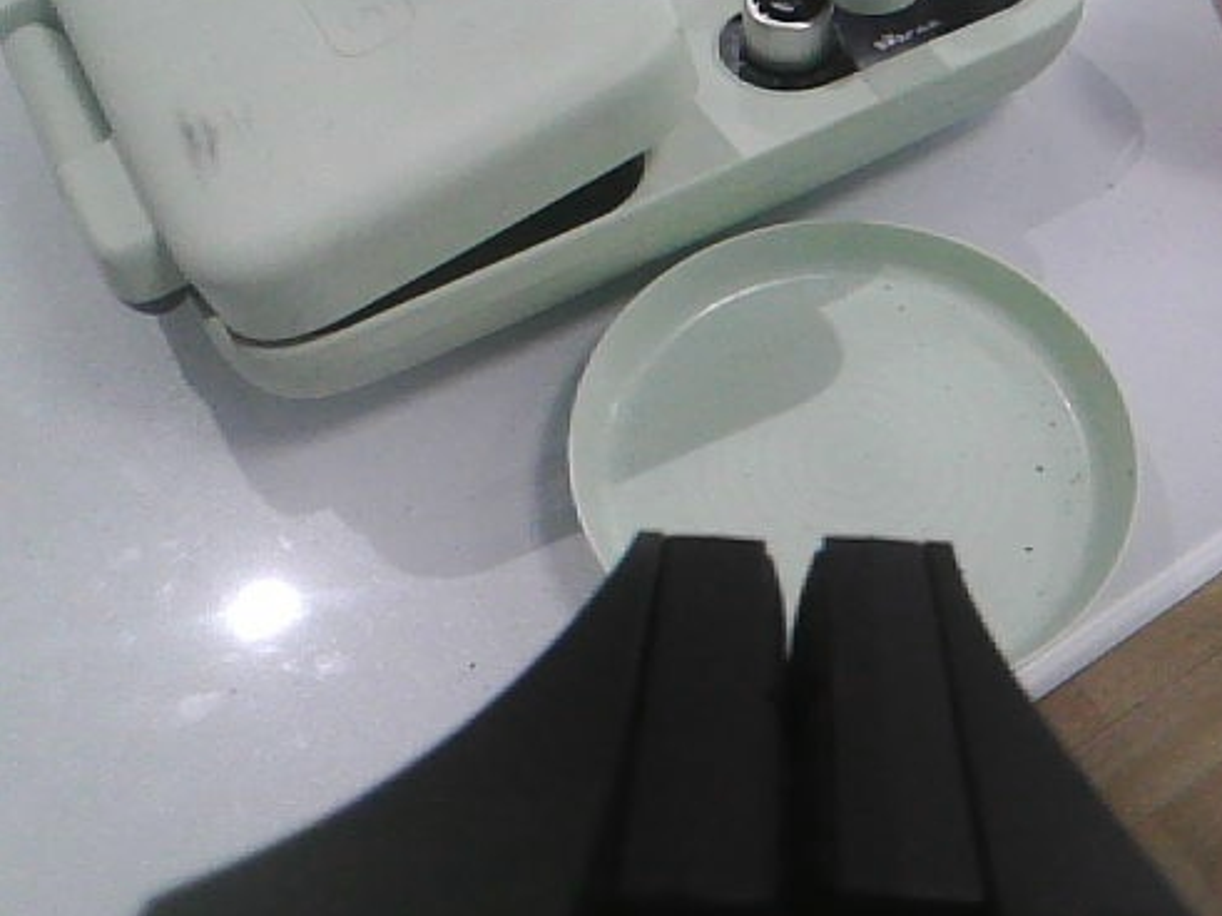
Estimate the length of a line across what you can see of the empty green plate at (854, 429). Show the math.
True size: about 18.6 cm
Edges: (588, 365), (1136, 484)
Apparent size = sqrt((1136 - 588)^2 + (484 - 365)^2) = 561 px
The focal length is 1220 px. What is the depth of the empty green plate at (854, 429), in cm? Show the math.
Depth = focal length * true size / apparent size = 1220 * 18.6 / 561 = 40.4 cm
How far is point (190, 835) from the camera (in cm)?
34.0
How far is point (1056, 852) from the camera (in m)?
0.07
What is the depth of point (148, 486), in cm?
40.3
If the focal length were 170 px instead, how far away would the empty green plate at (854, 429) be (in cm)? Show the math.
Depth = focal length * true size / apparent size = 170 * 18.6 / 561 = 5.6 cm
